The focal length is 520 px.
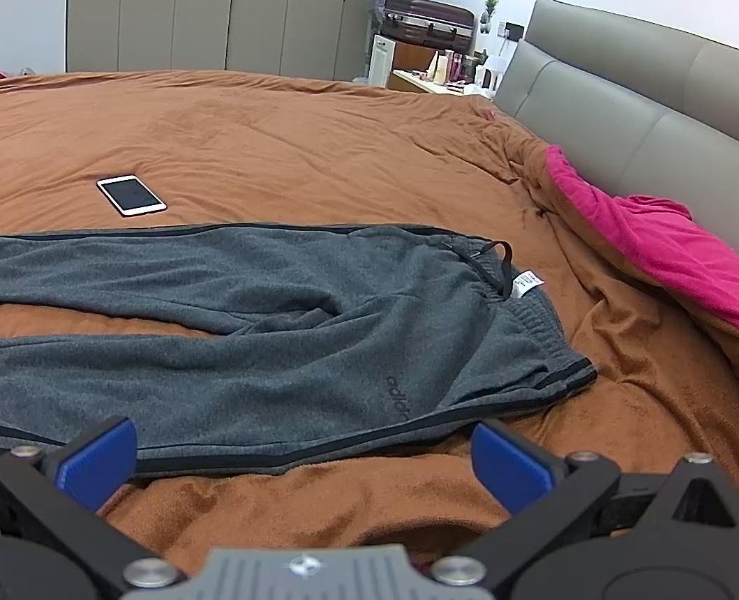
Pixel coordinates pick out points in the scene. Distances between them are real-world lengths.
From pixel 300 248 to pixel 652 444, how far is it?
47.2 cm

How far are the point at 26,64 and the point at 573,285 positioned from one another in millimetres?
4028

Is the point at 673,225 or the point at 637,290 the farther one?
the point at 673,225

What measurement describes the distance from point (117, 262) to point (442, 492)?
1.477 feet

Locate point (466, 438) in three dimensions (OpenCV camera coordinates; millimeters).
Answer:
(81, 113, 412)

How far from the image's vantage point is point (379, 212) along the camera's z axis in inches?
32.13

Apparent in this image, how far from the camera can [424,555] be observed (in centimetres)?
28.8

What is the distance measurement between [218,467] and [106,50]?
380.2 centimetres

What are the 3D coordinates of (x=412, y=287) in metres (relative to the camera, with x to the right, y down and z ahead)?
(0.048, -0.013, 0.572)

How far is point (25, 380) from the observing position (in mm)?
369

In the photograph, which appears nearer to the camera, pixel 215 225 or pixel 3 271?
pixel 3 271

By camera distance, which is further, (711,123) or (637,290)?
(711,123)

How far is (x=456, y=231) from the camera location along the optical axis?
0.802m

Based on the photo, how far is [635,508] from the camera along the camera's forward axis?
0.263ft

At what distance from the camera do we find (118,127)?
98.6 centimetres

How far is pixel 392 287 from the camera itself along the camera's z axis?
0.587 meters

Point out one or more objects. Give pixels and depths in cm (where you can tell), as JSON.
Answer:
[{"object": "grey headboard", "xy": [698, 93], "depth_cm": 100.1}, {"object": "pink blanket", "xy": [698, 261]}]

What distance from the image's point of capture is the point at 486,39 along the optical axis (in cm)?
225.3
